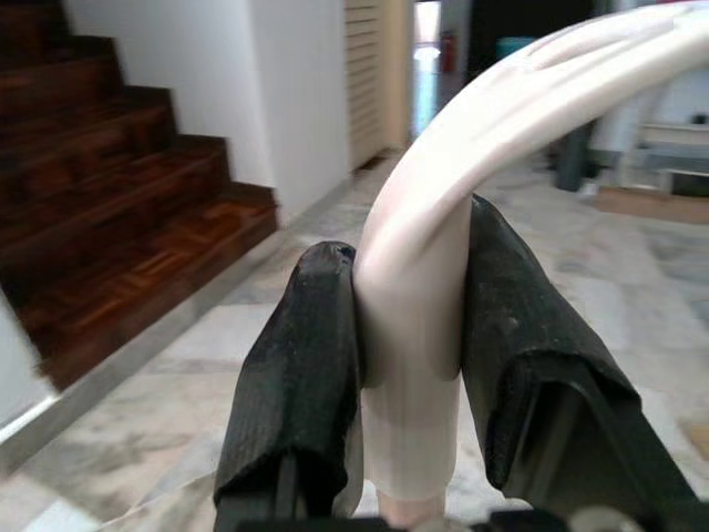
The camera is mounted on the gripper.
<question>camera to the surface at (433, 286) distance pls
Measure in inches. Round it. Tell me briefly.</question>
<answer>3 in from the camera.</answer>
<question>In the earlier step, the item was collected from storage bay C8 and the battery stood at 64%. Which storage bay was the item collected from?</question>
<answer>The item was collected from storage bay C8.</answer>
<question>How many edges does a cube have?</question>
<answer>Twelve edges</answer>
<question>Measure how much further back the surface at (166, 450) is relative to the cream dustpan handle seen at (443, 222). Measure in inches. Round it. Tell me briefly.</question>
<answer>Around 34 in, I think.</answer>
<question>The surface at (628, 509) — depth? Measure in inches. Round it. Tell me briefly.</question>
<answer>Roughly 3 in.</answer>
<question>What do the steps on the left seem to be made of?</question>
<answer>Wood</answer>
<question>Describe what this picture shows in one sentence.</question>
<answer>A gripper with two black fingers holds a curved, cream-coloured object above a pale patterned floor, with a dark reddish-brown staircase on the left.</answer>
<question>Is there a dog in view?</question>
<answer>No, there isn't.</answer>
